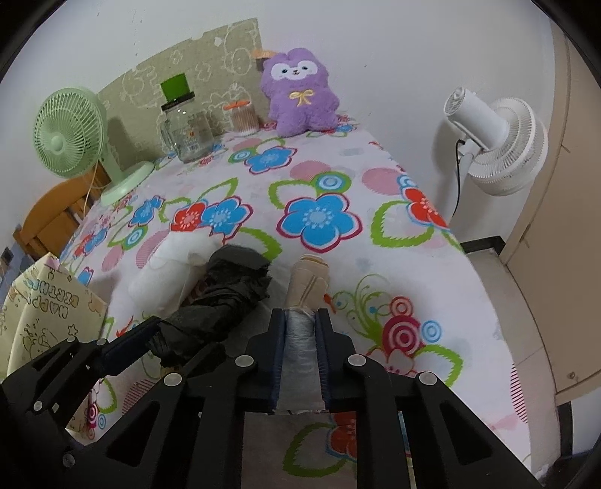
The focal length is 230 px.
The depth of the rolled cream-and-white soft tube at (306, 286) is 128 mm.
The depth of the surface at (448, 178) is 634 mm.
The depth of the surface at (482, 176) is 394 mm.
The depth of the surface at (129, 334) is 105 mm.
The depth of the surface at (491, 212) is 764 mm.
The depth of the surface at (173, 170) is 407 mm.
